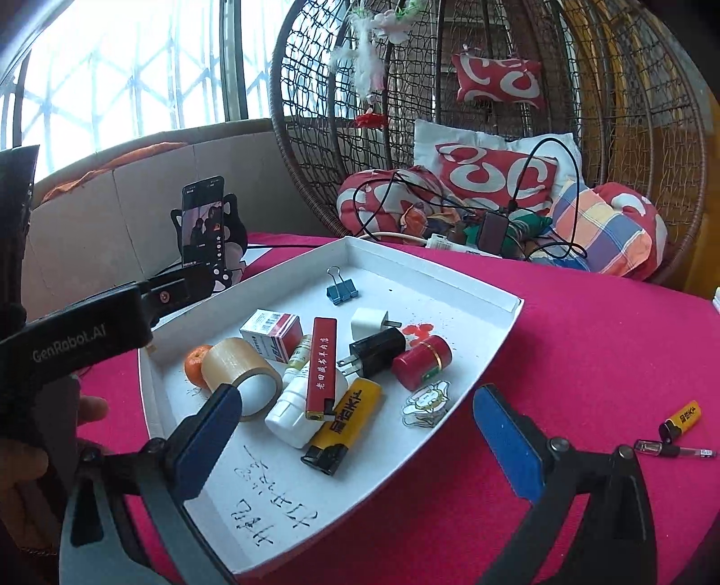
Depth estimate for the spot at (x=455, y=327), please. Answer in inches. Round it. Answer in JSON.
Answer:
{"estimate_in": 10}
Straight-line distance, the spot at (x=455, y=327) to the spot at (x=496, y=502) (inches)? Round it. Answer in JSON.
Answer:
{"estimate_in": 7}
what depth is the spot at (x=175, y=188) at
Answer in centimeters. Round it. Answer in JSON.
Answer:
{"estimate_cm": 44}
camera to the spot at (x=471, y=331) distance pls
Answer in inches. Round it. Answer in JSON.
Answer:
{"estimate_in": 10}
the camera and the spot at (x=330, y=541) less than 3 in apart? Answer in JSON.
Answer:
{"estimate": false}
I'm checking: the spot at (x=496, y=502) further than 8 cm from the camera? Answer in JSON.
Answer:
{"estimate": true}
